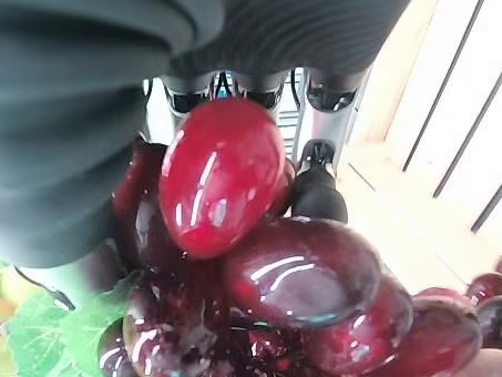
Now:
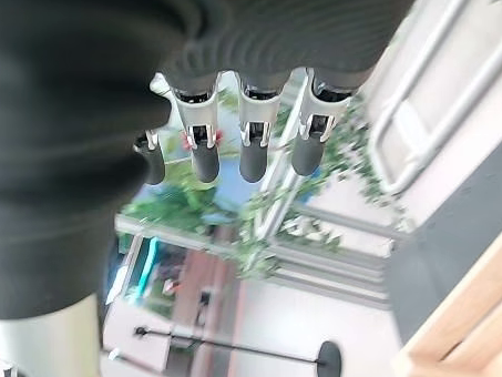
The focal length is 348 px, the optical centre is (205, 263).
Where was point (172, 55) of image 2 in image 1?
on the gripper
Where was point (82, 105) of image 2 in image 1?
on the gripper
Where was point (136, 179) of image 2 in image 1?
on the gripper
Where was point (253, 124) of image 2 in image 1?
moved
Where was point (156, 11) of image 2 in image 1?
on the gripper
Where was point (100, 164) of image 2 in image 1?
on the gripper
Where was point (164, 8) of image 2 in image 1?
on the gripper
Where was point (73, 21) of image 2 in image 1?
on the gripper
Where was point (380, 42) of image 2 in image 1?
on the gripper
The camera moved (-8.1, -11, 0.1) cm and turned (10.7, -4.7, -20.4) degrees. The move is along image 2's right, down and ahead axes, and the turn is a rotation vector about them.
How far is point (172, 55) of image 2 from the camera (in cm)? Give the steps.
Match in image 1: it moves with the camera, so can't triangulate
Depth by eye: about 6.0 cm
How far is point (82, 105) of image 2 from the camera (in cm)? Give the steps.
Match in image 1: it moves with the camera, so can't triangulate
Depth by eye: about 5.0 cm
